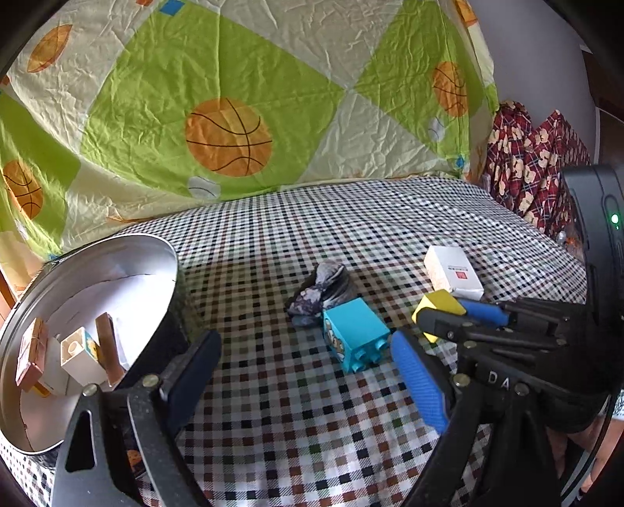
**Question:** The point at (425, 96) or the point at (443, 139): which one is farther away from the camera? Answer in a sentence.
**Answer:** The point at (443, 139) is more distant.

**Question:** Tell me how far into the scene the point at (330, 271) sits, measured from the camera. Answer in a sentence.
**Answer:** The camera is 199 mm from the point at (330, 271).

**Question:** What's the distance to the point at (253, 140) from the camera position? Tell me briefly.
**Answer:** 378 mm from the camera.

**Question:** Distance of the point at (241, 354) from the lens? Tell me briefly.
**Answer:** 172 mm.

